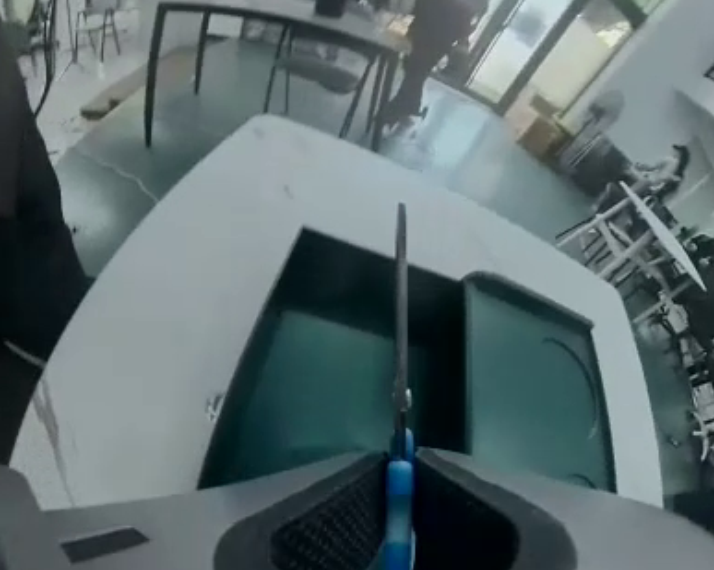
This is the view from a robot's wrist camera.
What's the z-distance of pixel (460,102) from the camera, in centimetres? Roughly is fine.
347 centimetres
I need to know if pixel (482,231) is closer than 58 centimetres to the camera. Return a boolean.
True
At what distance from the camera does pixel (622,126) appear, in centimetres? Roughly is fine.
302 centimetres
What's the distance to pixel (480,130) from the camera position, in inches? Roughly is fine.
120 inches
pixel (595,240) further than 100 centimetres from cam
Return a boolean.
True
